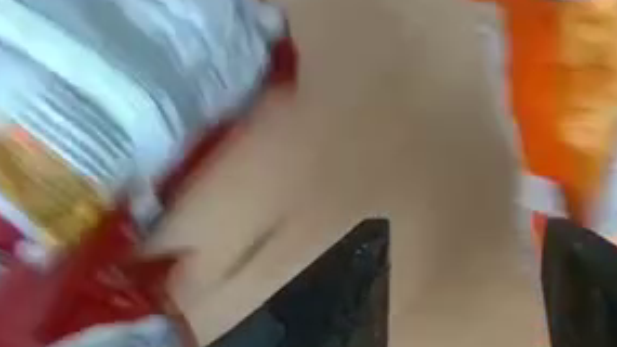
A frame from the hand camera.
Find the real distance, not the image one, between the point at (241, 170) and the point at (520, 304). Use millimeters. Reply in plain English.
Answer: 94 millimetres or so.
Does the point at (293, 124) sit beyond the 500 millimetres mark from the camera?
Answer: nope
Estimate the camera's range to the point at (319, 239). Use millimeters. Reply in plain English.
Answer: That's 201 millimetres.
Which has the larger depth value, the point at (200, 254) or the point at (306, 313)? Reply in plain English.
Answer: The point at (200, 254) sits farther back.
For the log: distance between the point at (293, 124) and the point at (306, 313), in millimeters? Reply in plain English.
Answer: They're about 138 millimetres apart.
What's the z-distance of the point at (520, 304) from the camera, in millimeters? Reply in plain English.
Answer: 212 millimetres or so.
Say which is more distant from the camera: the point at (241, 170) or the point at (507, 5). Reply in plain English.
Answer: My answer is the point at (241, 170).
